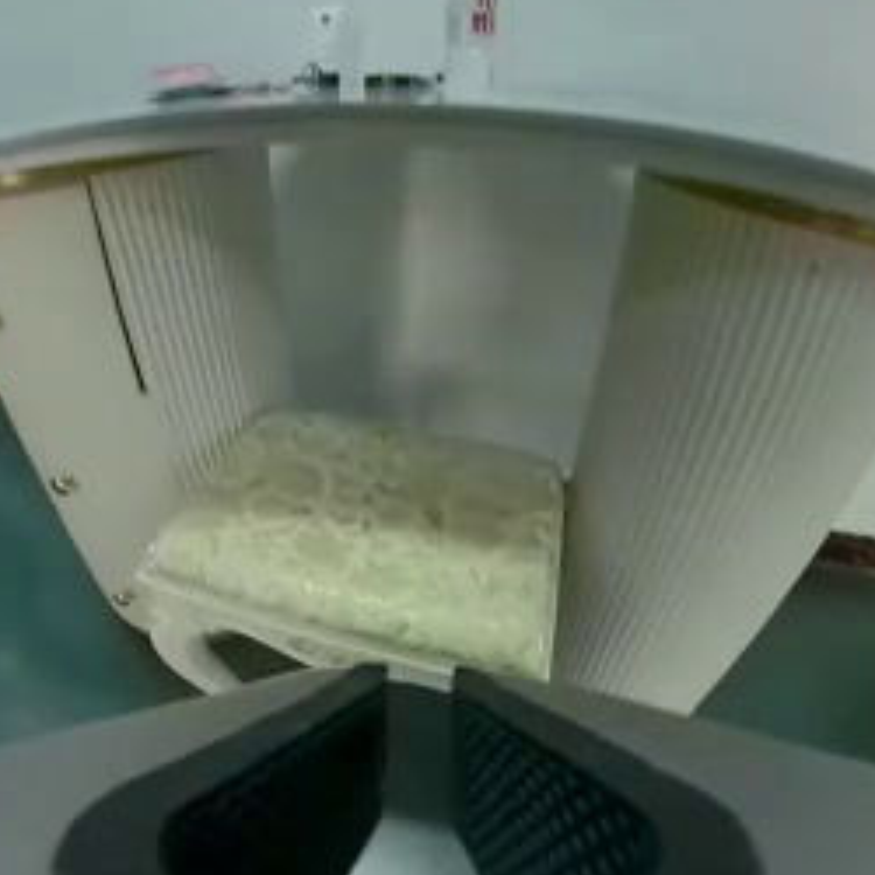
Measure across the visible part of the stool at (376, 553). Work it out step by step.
Actual size: about 34.9 cm
Opposite edges: (148, 553), (558, 553)
Size in pixels = 558 - 148 = 410 px
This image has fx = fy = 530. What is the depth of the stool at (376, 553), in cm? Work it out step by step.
Depth = focal length * actual size / size in pixels = 530 * 34.9 / 410 = 45.1 cm
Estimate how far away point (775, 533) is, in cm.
40.0
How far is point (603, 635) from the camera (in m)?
0.53
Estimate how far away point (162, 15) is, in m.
0.69
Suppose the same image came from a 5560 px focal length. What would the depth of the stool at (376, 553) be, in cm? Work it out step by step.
Depth = focal length * actual size / size in pixels = 5560 * 34.9 / 410 = 473.3 cm
